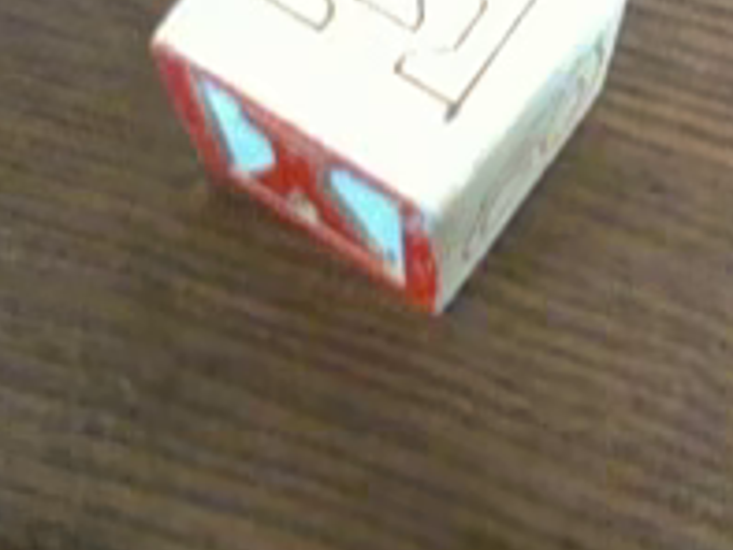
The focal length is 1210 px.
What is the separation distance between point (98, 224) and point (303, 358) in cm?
2.8

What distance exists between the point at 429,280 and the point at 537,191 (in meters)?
0.022

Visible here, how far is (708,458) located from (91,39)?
0.083 metres

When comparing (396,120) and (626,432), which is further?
(626,432)

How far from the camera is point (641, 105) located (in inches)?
5.37

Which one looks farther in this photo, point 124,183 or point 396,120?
point 124,183

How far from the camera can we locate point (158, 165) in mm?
136

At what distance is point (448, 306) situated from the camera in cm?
13.0

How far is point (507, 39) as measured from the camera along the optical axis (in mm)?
105

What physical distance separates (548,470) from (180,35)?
0.057 metres

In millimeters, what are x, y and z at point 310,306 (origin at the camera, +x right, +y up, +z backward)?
(-6, -4, -131)

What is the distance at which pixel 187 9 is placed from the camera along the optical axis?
108 millimetres

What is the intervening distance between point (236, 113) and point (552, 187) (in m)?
0.040

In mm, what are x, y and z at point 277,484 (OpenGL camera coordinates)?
(-9, -22, -125)

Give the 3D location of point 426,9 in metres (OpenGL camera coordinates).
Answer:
(0.005, 0.023, -0.106)

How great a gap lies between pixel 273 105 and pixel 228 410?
0.037m

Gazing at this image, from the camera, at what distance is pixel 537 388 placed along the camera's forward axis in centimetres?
12.7

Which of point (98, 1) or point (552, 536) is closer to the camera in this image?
point (552, 536)

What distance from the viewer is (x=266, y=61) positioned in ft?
0.346

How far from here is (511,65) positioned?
105 mm

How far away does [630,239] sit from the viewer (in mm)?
132
